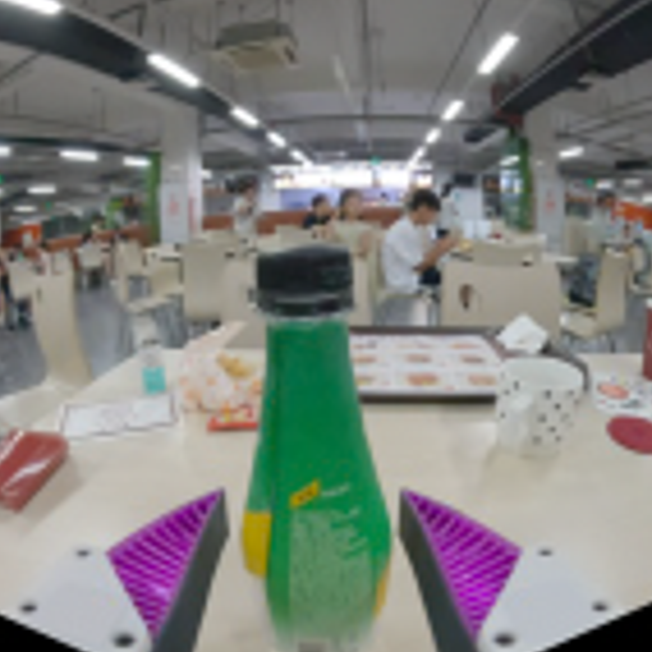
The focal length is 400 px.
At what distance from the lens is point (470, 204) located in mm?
7052

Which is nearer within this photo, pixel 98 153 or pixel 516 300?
pixel 516 300

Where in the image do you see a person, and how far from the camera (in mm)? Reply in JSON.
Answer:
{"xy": [401, 259], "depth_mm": 2524}

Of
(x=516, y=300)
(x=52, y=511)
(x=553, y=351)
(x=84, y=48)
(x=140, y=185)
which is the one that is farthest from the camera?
(x=140, y=185)

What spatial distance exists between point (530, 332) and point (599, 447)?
0.322 m

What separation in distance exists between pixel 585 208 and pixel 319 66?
5.225 metres

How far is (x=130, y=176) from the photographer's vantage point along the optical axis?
23.437 ft

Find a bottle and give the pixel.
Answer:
[309, 479]

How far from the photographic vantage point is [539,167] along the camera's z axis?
18.789 ft

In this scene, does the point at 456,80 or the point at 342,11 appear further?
the point at 456,80

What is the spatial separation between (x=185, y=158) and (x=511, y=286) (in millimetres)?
7097

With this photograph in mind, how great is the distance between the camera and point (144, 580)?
0.260 ft

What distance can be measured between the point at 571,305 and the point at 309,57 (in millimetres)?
4827

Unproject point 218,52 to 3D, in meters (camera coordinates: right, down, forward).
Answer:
(-1.127, -2.968, 3.457)

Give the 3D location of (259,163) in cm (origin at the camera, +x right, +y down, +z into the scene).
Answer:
(-129.8, -325.1, 744.5)

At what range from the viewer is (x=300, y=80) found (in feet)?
18.168

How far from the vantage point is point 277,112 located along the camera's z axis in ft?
21.860

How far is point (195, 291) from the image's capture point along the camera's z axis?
2.040 metres

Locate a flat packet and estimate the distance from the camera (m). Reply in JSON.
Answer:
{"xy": [20, 470], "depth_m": 0.277}

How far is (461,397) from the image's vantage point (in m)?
0.485
